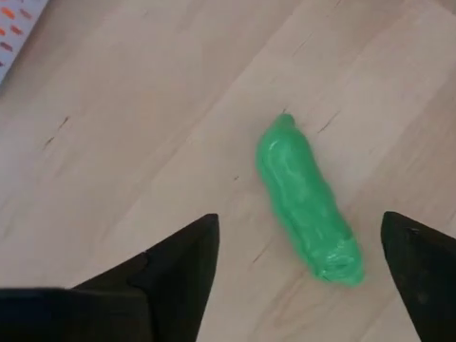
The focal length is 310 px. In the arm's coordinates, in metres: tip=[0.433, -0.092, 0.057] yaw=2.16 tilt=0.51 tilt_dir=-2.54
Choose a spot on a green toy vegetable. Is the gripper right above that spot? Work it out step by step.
Green toy vegetable: pixel (305, 209)
Spot straight below the gripper: (288, 227)
Gap right in the picture ≈ 0.008 m
Gap up in the picture ≈ 0.008 m
Picture right, in the arm's axes = (cos(yaw), sin(yaw)) = (cos(2.16), sin(2.16)) = (-0.556, 0.831)
Picture up, in the arm's axes = (-sin(yaw), cos(yaw)) = (-0.831, -0.556)
Move = gap right × picture right + gap up × picture up = 0.008 × (-0.556, 0.831) + 0.008 × (-0.831, -0.556) = (-0.011, 0.002) m
New position = tip + move = (0.433, -0.092) + (-0.011, 0.002) = (0.422, -0.090) m
Length of the move = √((-0.011)² + 0.002²) = 0.011 m
Lined up (within 0.02 m)? 0.011 < 0.02, so yes
